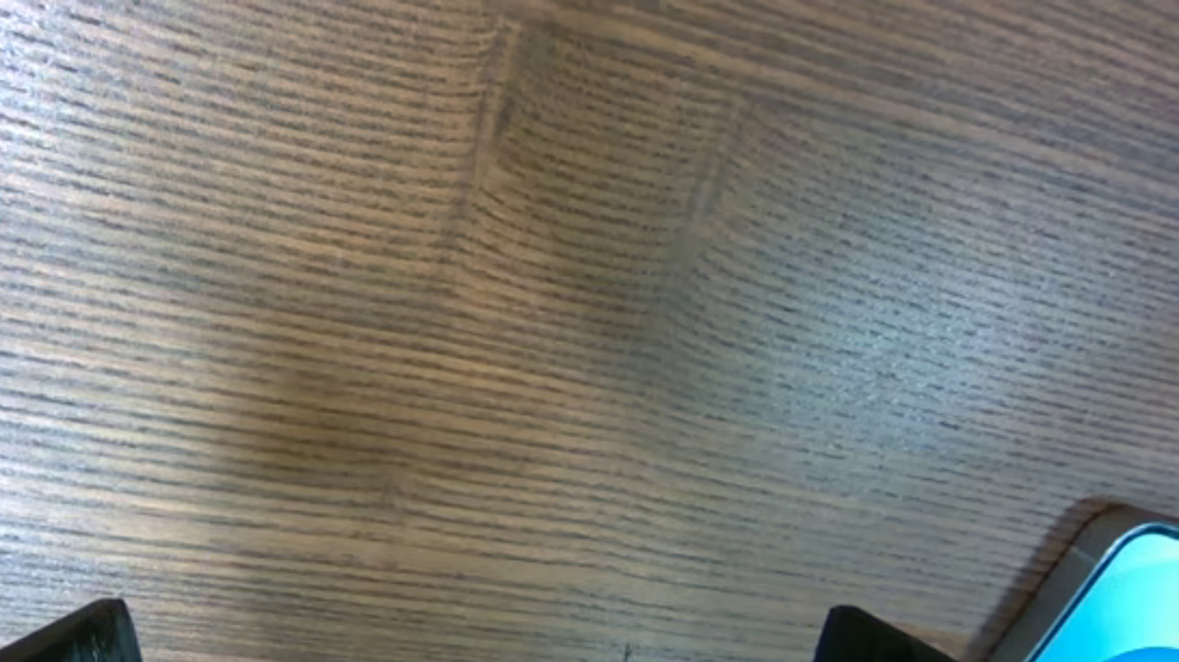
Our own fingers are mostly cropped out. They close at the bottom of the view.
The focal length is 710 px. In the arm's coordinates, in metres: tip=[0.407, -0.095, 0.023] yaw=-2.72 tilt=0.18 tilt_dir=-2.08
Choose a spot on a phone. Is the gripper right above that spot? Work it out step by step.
Phone: pixel (1084, 656)
Where the gripper would land: (454, 509)
Gap right in the picture ≈ 0.141 m
Gap up in the picture ≈ -0.043 m
Picture right, in the arm's axes = (cos(yaw), sin(yaw)) = (cos(-2.72), sin(-2.72)) = (-0.912, -0.409)
Picture up, in the arm's axes = (-sin(yaw), cos(yaw)) = (0.409, -0.912)
Move = gap right × picture right + gap up × picture up = 0.141 × (-0.912, -0.409) + (-0.043) × (0.409, -0.912) = (-0.146, -0.018) m
Goal = tip + move = (0.407, -0.095) + (-0.146, -0.018) = (0.261, -0.113) m
Length of the move = √((-0.146)² + (-0.018)²) = 0.147 m
Lined up (within 0.02 m)? 0.147 ≥ 0.02, so no
